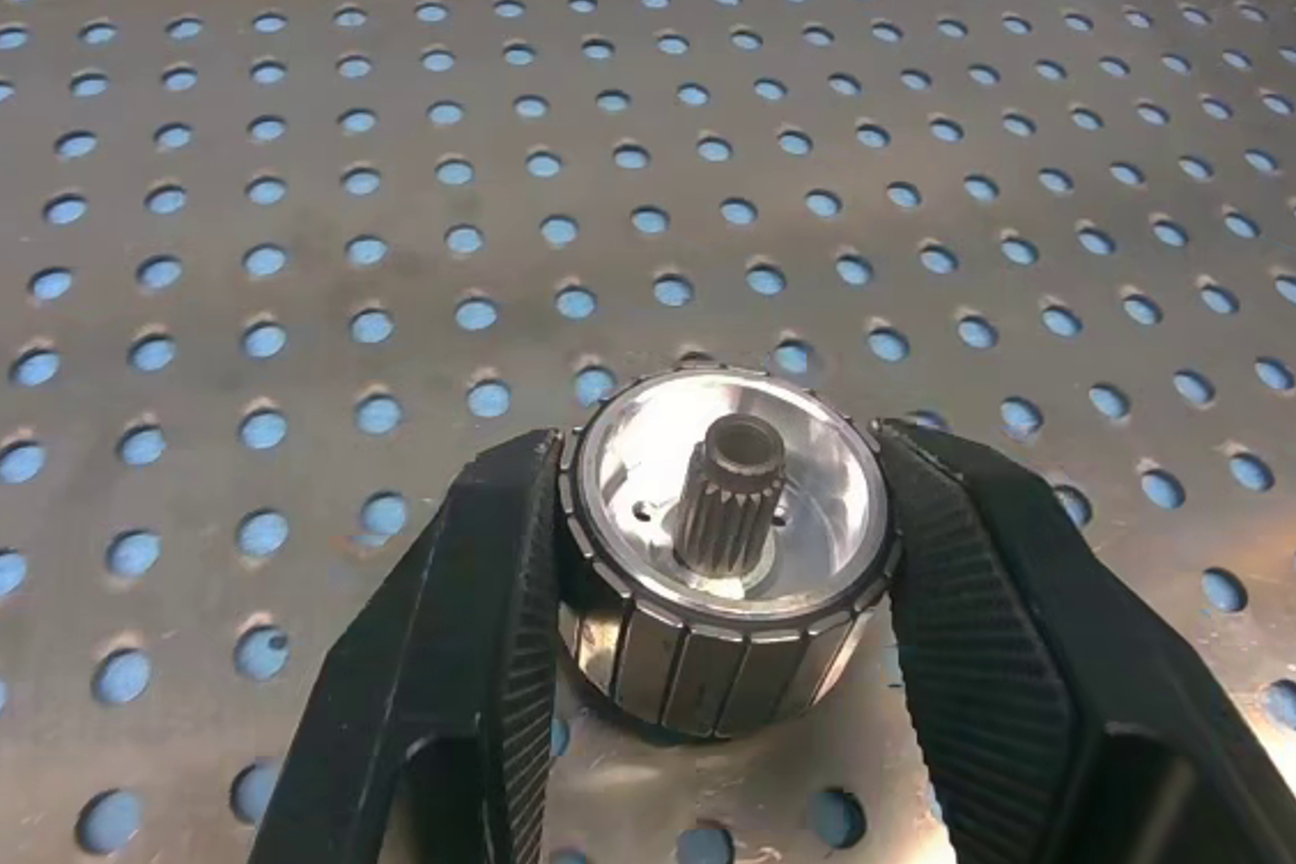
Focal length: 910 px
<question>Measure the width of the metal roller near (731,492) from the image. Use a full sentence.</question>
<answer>The physical width of the metal roller near (731,492) comes out to 3.3 cm.</answer>
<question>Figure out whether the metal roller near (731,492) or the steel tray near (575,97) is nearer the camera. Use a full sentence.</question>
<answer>In the depth comparison of the steel tray near (575,97) and the metal roller near (731,492), the closer one is the metal roller.</answer>
